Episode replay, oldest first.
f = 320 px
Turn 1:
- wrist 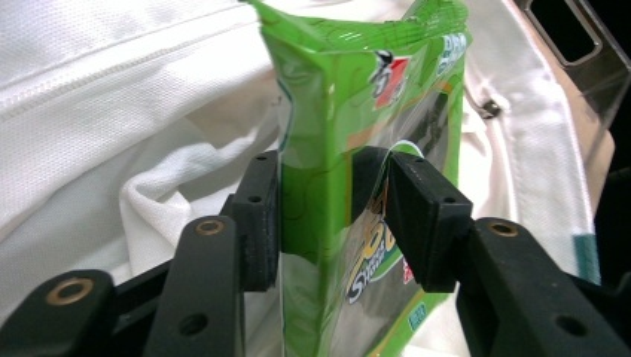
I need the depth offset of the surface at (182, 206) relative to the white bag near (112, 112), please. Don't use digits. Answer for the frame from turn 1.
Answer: Twenty-four millimetres.
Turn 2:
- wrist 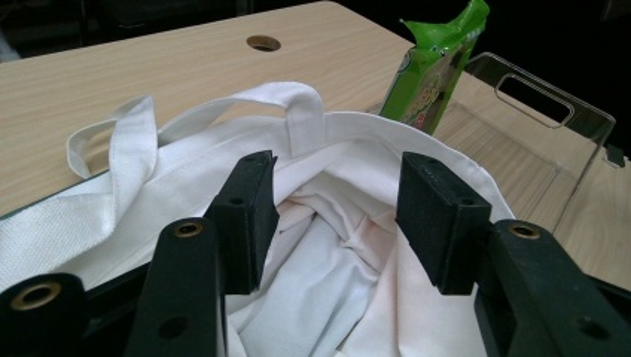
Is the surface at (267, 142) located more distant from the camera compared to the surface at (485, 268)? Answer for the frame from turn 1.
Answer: Yes.
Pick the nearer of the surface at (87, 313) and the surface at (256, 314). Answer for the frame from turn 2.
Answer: The surface at (87, 313).
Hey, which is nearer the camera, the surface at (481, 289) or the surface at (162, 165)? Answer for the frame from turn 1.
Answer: The surface at (481, 289).
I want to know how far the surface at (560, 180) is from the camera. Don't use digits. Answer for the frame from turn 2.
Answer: Three hundred seventy-nine millimetres.
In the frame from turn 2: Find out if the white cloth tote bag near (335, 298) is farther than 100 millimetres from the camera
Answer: Yes.
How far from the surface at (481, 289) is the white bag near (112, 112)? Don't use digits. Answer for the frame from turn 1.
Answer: One hundred fifteen millimetres.
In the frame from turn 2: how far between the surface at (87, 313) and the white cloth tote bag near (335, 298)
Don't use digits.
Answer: One hundred sixty-six millimetres.
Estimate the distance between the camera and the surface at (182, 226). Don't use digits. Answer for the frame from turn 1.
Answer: One hundred twenty-three millimetres.
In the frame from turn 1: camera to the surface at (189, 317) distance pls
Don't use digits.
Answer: Fifty millimetres.
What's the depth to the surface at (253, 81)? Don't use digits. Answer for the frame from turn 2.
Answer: Three hundred ninety-four millimetres.
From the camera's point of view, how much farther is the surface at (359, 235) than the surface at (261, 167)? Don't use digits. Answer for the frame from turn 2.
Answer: One hundred forty-six millimetres.
